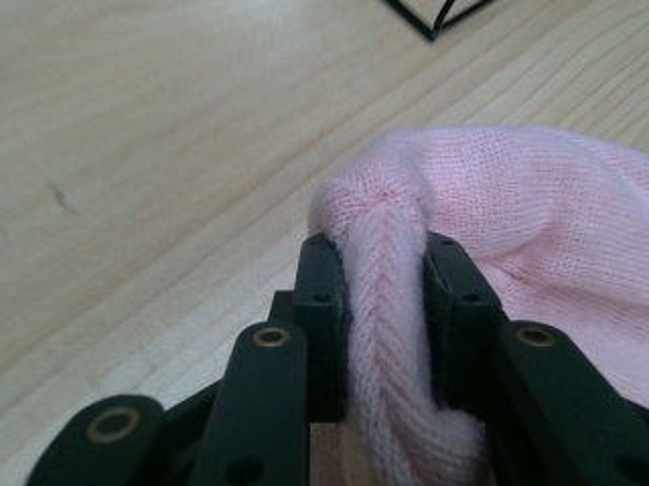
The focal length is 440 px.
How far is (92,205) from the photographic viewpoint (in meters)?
0.157

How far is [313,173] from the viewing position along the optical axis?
166mm

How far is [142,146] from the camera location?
0.545 ft

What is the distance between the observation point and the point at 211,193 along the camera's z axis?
0.527 feet

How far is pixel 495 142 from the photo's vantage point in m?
0.130

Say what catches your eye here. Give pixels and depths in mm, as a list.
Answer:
- pink beanie [593, 244]: 129 mm

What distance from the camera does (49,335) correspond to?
140 millimetres

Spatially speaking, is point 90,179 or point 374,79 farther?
point 374,79

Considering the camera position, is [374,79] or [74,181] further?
[374,79]

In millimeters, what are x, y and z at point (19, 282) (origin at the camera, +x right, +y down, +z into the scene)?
(-100, 13, 146)

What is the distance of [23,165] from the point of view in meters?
0.161

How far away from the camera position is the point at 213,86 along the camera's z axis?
178 mm

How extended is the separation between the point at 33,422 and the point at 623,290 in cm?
18.0

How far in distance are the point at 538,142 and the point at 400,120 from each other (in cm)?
5.9

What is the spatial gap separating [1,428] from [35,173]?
0.086 meters

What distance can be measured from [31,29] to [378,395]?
8.03 inches

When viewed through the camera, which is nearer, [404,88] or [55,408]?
[55,408]

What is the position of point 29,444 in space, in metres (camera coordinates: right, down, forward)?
(-0.086, 0.059, 0.129)
